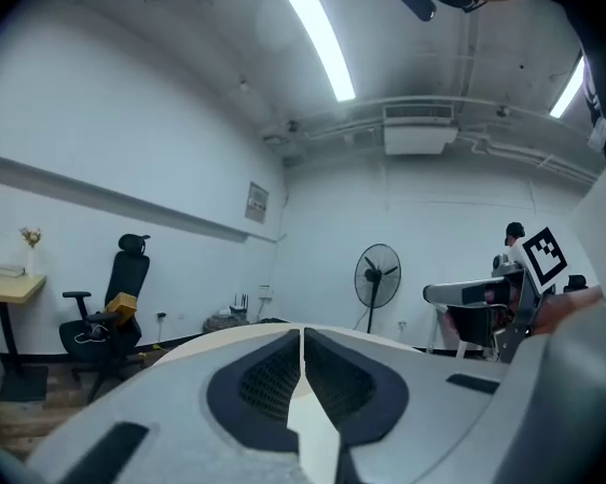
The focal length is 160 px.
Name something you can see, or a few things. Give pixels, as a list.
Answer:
- board (313, 431)

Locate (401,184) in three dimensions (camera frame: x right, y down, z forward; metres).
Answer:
(1.501, -0.874, 2.223)

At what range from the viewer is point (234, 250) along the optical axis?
2105 millimetres

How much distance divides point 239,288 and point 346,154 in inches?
109.38

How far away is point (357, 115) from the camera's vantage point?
1.937 meters

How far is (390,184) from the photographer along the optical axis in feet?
7.492

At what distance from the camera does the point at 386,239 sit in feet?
7.148

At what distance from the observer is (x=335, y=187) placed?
260.3 centimetres

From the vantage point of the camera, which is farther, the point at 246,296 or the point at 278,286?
the point at 278,286

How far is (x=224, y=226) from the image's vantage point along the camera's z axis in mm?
1876

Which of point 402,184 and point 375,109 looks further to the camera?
point 402,184

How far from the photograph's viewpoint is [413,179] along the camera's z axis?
216.7 cm

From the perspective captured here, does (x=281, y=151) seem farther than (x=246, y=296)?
Yes

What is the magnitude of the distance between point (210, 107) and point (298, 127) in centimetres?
112.9

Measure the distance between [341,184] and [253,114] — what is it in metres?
1.684

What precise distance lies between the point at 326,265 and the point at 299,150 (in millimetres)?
2006

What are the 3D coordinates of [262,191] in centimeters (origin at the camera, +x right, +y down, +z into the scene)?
(-62.2, -79.4, 243.0)

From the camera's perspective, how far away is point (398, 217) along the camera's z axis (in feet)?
7.126
